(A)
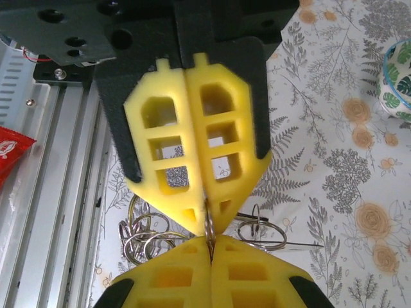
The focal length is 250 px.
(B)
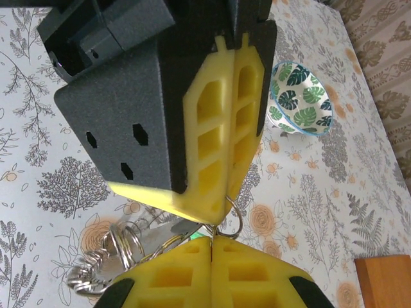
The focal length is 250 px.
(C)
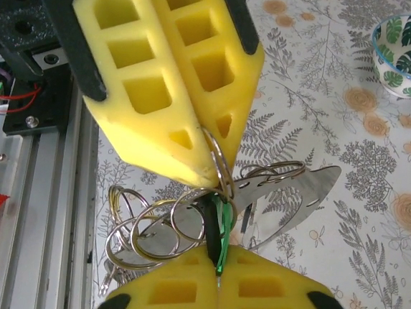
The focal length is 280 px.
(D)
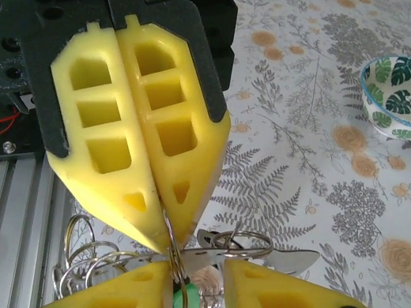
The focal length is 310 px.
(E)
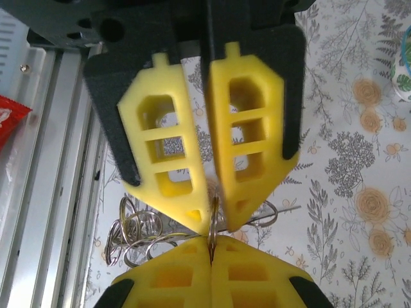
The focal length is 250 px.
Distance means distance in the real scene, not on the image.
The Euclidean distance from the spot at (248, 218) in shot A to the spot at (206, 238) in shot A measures 20.3 cm.
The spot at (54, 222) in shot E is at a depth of 25.4 cm.
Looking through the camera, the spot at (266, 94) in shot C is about 35.1 cm away.
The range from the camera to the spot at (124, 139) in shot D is 8.4 cm.
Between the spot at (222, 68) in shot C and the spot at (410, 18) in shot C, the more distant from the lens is the spot at (410, 18) in shot C.
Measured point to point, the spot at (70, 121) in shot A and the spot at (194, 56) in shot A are 28.4 cm apart.
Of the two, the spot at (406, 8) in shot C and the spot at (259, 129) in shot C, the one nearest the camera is the spot at (259, 129) in shot C.
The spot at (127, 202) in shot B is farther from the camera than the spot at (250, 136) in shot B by 17.2 cm.
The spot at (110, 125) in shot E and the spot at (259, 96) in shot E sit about 4.4 cm from each other.
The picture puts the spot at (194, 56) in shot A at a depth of 7.4 cm.
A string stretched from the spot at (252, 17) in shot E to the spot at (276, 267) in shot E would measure 6.6 cm.
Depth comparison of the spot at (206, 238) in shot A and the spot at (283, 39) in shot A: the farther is the spot at (283, 39) in shot A.
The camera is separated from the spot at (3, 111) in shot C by 33.5 cm.
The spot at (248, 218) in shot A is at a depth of 27.9 cm.
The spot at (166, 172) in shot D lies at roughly 8.4 cm from the camera.
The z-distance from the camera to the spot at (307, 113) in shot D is 39.9 cm.
